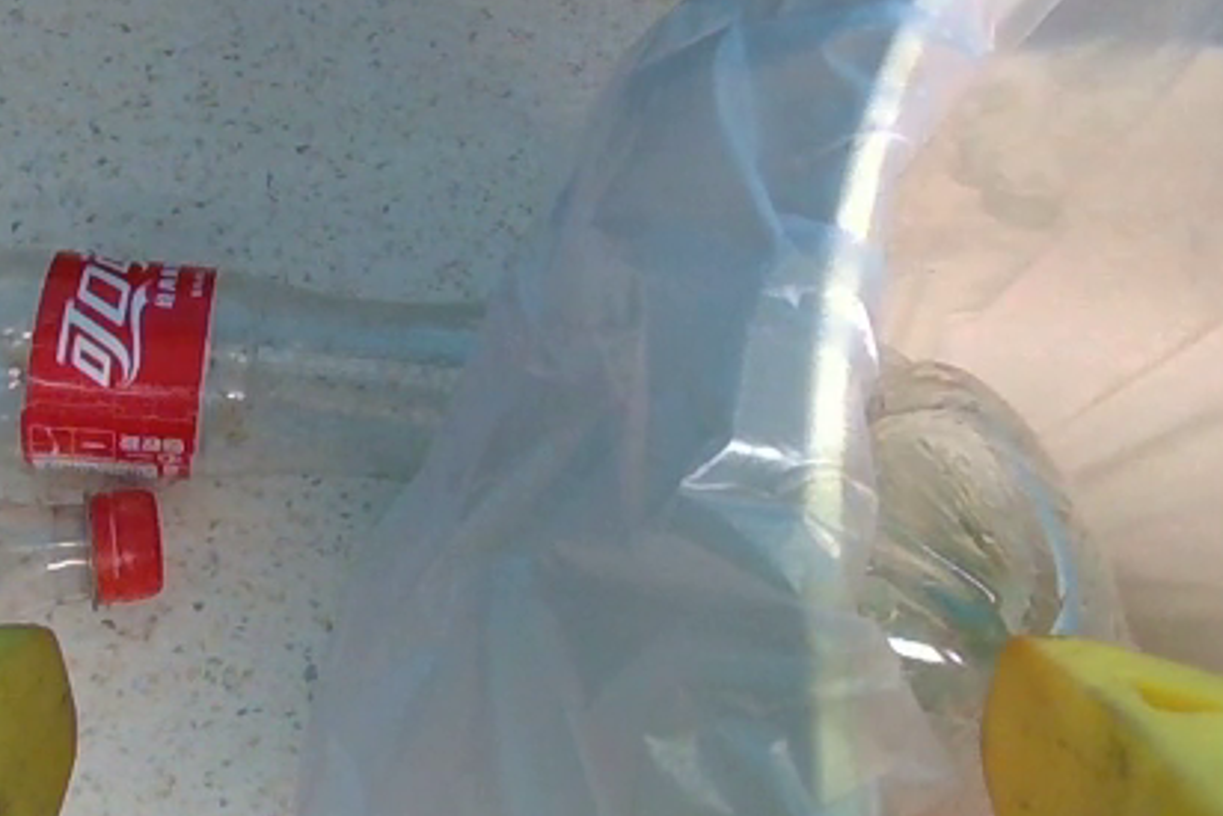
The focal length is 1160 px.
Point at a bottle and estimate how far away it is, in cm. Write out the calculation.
Pixel: (43, 360)
Edge pixels: (80, 466), (103, 259)
Span in pixels = √((103 - 80)² + (466 - 259)²) = 208 px
Real span ≈ 5.7 cm
Distance from the camera = focal length · real span / span in pixels = 1160 · 5.7 / 208 = 31.8 cm
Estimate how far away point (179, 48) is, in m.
0.430
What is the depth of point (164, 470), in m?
0.326
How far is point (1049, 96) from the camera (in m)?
0.199
